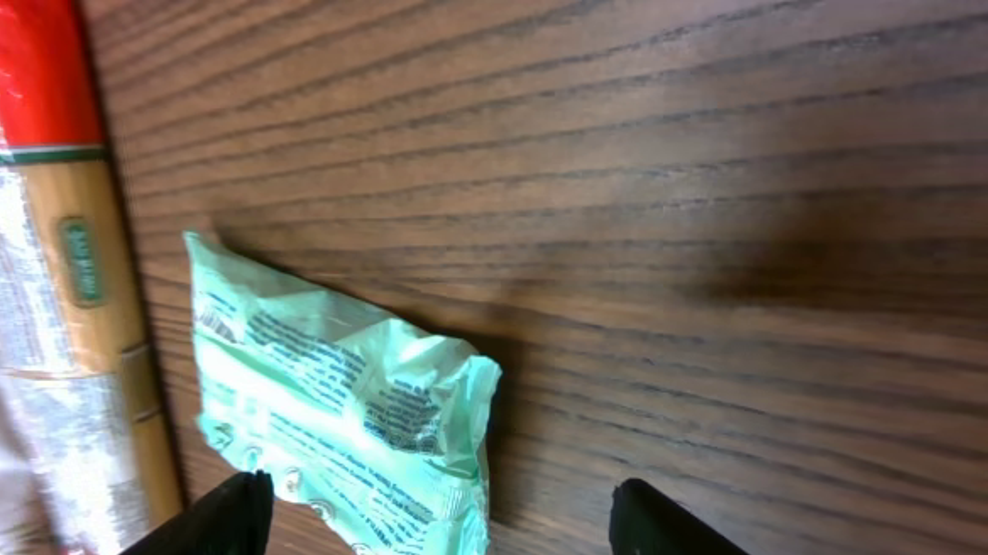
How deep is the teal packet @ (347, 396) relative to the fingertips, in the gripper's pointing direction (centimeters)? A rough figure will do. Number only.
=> 5
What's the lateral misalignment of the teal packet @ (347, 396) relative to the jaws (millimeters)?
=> 25 to the left
